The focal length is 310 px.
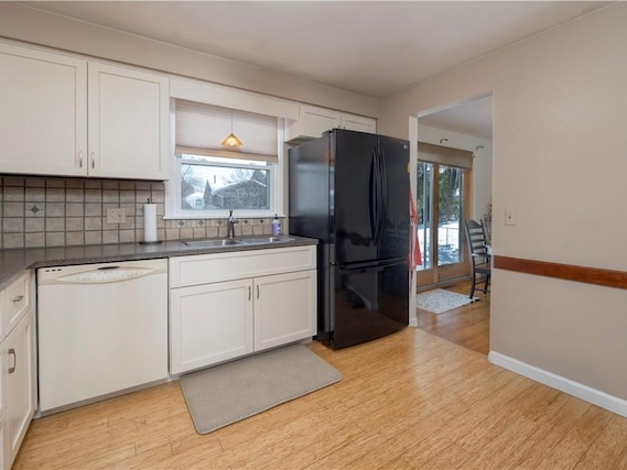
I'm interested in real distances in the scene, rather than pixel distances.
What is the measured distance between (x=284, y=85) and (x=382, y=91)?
1.12 meters

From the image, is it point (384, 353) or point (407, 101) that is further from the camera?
point (407, 101)

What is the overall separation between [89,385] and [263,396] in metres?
1.04

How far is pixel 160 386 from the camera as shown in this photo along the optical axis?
219 centimetres

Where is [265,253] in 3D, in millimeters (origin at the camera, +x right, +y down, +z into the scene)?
(-388, 150, 2524)

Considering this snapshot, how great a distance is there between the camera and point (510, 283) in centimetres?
242

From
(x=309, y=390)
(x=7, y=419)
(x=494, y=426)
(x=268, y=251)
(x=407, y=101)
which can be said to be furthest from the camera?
(x=407, y=101)

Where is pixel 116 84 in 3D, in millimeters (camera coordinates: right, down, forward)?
(-1369, -1050, 2200)

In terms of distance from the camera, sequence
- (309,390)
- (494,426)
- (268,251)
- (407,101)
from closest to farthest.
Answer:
(494,426), (309,390), (268,251), (407,101)

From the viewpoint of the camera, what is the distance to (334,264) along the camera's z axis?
8.75 ft

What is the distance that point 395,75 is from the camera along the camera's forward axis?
9.71 feet

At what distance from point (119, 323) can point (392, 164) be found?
8.22 feet

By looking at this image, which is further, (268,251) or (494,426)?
(268,251)

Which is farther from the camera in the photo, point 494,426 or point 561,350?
point 561,350

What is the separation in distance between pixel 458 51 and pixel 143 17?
2.33m

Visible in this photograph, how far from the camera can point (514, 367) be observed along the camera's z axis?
2368mm

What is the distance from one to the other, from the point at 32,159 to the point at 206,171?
1221 millimetres

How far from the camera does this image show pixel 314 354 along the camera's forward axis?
2.63 metres

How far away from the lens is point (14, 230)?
216cm

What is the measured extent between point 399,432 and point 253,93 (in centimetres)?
280

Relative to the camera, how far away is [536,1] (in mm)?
1867

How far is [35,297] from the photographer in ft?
5.74

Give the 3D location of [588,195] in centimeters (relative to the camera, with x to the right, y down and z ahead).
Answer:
(177, -26, 198)
